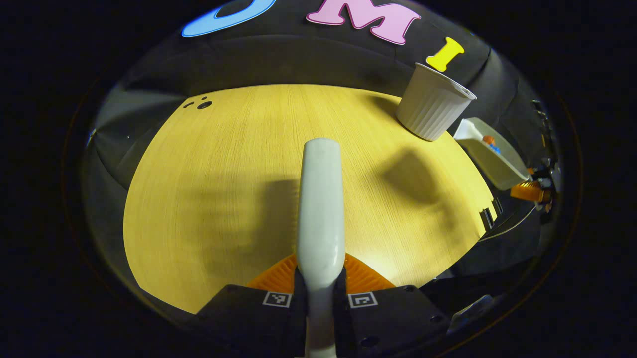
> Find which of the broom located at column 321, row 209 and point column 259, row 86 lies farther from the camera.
point column 259, row 86
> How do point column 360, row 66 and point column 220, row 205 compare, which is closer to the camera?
point column 220, row 205
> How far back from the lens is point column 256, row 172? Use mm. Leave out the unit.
254
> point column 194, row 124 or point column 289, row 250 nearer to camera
point column 289, row 250
